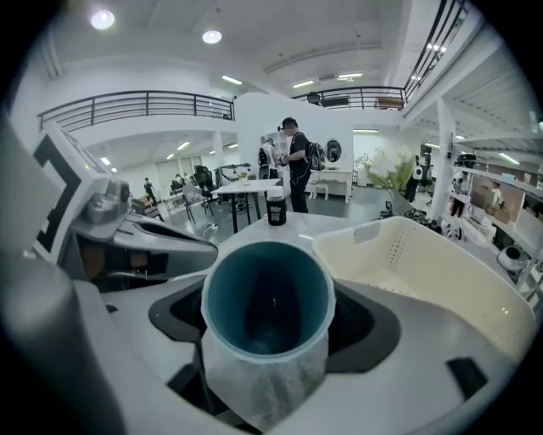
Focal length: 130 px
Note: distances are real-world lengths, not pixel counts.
Measure how far the spot at pixel <225, 127> and the spot at pixel <172, 211> are from each other.
=> 11.1 feet.
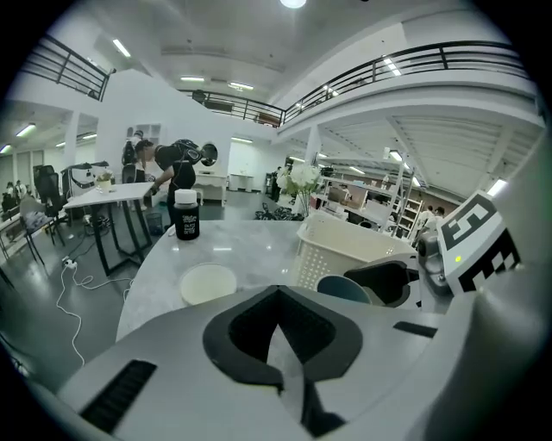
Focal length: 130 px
Measure how far the white cup at pixel <209, 282> and the spot at pixel <199, 121> are from each other.
=> 12.5 feet.
